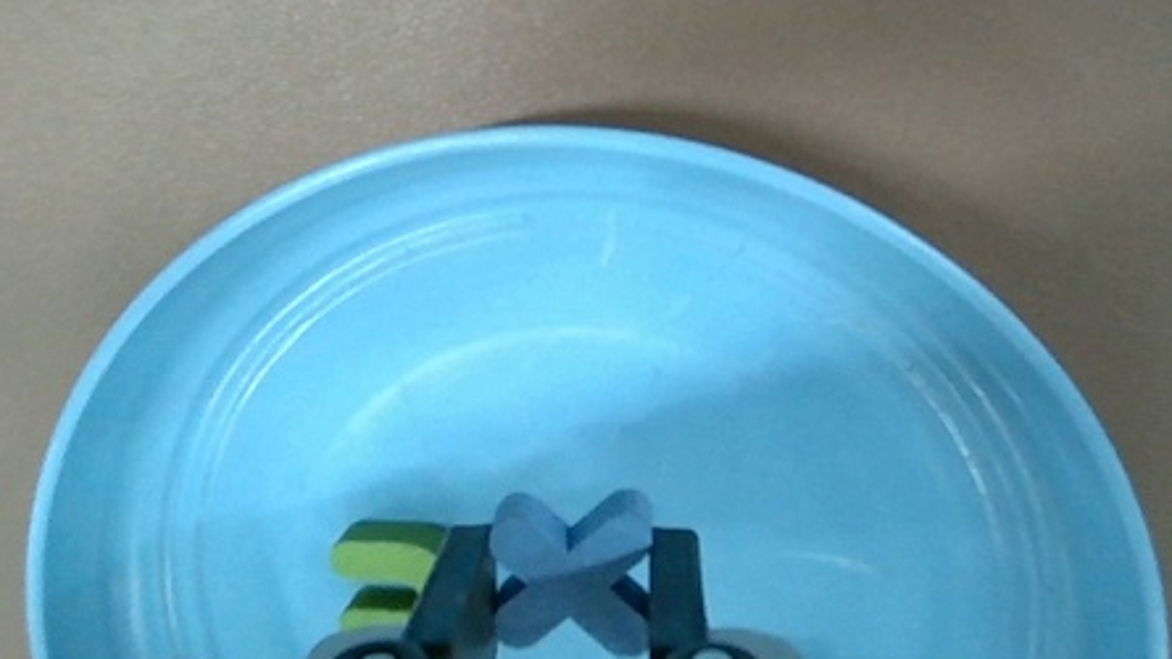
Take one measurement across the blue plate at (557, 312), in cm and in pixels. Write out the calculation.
Physical span ~ 17.3 cm
Edges: (69, 401), (1131, 492)
Span in pixels = sqrt((1131 - 69)**2 + (492 - 401)**2) = 1066 px
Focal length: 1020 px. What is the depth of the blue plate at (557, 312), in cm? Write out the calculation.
Distance from the camera = focal length * physical span / span in pixels = 1020 * 17.3 / 1066 = 16.6 cm
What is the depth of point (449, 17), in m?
0.177
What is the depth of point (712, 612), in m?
0.195
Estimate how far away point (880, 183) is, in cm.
17.7
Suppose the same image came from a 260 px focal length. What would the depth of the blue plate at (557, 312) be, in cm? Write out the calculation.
Distance from the camera = focal length * physical span / span in pixels = 260 * 17.3 / 1066 = 4.2 cm
